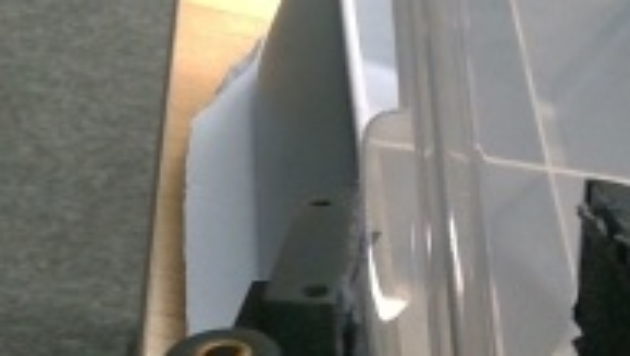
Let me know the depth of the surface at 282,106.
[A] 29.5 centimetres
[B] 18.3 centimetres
B
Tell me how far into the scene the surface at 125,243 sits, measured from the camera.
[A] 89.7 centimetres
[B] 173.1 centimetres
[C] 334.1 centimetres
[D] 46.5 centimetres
A
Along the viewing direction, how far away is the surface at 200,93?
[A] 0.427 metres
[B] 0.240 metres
B
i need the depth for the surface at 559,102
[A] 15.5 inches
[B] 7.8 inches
B
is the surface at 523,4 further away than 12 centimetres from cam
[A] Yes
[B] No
A
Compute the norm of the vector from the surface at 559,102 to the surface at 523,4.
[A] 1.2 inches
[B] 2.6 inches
A
